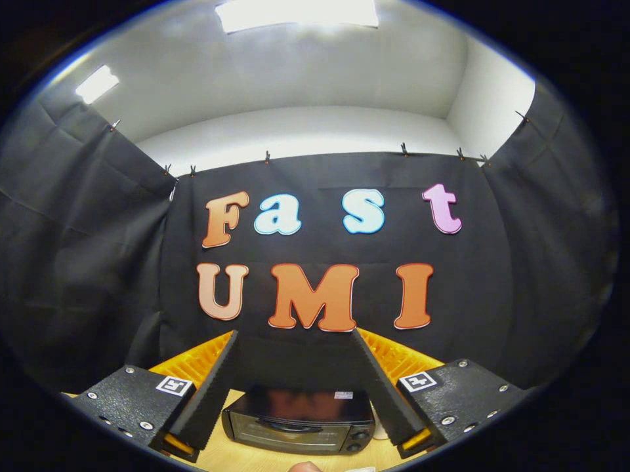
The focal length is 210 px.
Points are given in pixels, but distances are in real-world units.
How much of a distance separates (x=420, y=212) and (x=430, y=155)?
1.567 feet

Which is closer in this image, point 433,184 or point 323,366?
point 323,366

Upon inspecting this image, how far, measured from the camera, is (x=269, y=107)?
6.814ft

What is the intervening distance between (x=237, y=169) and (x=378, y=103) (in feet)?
6.68

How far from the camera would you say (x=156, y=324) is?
2.502 ft

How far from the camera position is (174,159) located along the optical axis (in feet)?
6.50

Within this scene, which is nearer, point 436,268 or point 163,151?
point 436,268

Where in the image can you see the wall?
(83,262)

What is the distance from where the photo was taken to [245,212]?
98.3 centimetres

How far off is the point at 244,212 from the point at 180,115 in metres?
2.30

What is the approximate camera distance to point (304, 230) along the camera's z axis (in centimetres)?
89.6

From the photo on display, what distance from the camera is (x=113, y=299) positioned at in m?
0.59

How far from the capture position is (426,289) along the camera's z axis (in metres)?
0.73

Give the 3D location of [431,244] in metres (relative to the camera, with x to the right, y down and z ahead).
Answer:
(0.487, 0.034, 0.802)

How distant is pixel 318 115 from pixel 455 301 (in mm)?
2341

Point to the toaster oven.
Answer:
[299, 423]

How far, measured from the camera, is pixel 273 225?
36.38 inches

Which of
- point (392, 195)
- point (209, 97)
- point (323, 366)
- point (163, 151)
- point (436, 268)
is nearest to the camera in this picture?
point (323, 366)

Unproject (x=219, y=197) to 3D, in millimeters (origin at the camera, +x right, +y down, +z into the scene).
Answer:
(-504, -241, 1052)

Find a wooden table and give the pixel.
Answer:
(233, 456)
